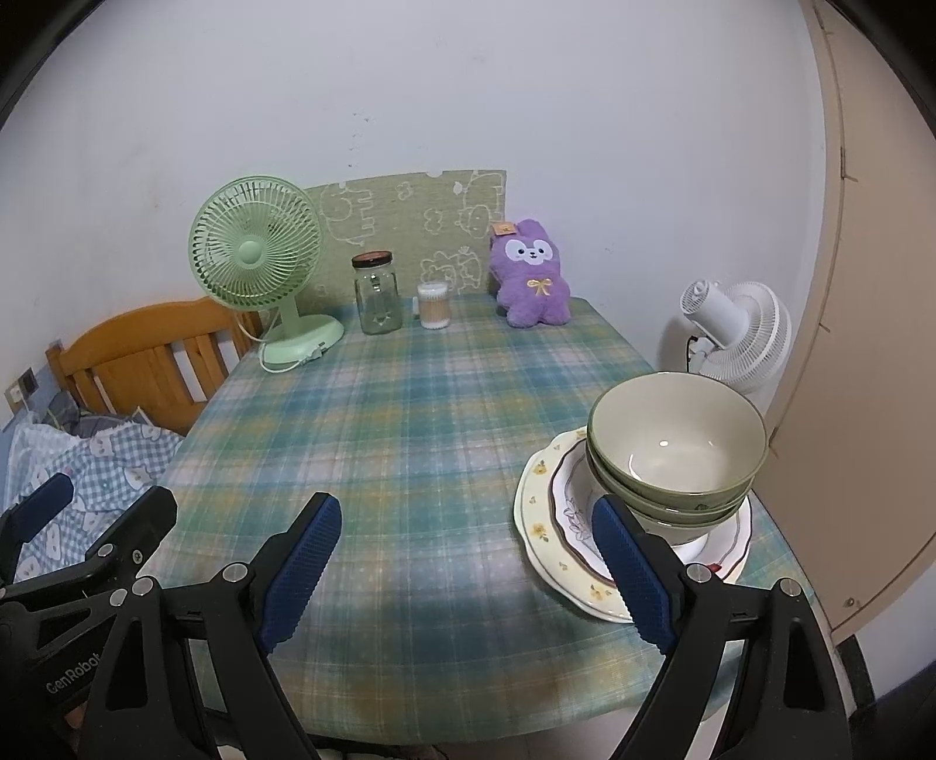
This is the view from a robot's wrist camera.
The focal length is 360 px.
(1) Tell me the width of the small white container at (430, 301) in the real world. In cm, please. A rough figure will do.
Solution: 6 centimeters
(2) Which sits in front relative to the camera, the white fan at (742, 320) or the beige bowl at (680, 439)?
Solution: the beige bowl
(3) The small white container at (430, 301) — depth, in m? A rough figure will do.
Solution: 0.60 meters
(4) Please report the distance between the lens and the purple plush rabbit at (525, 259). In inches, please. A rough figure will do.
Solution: 24 inches
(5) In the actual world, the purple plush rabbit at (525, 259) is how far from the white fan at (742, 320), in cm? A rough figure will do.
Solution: 50 centimeters
